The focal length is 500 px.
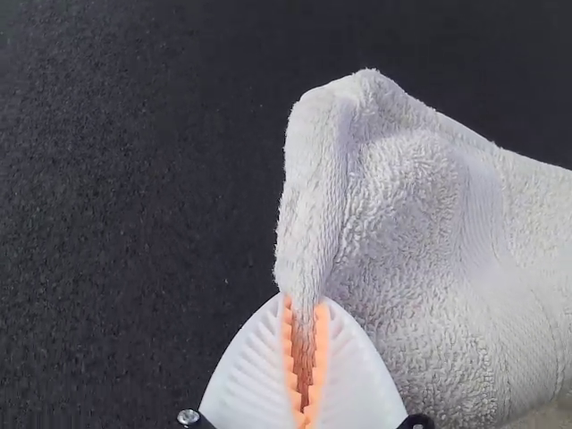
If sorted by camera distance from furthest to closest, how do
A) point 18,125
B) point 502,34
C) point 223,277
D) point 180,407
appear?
1. point 502,34
2. point 18,125
3. point 223,277
4. point 180,407

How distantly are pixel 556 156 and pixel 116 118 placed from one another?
22.2 centimetres

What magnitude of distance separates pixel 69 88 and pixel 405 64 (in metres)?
0.184

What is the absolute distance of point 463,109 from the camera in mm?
230

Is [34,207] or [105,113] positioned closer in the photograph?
[34,207]

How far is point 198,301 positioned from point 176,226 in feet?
0.113

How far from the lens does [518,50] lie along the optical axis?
0.252 meters

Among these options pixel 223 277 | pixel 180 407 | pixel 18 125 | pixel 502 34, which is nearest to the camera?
pixel 180 407

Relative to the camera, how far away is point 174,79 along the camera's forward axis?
0.235m

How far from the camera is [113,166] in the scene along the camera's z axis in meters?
0.212

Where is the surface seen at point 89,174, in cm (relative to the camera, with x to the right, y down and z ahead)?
(-10.2, -2.3, 21.0)

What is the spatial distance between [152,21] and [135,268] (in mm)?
154

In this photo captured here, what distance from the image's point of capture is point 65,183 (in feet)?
0.683

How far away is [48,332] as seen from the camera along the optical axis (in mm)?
178

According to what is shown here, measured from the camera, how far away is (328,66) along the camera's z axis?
0.239 metres

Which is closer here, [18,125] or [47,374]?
[47,374]

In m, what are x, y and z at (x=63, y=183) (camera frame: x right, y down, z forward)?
(-0.116, -0.019, 0.208)

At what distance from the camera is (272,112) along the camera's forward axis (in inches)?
8.88

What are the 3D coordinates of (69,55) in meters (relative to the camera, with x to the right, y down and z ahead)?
(-0.143, -0.100, 0.246)

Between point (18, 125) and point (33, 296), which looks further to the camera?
point (18, 125)

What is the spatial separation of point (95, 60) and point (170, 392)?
0.612ft

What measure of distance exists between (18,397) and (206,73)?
0.184 meters

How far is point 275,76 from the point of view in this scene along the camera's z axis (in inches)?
9.28
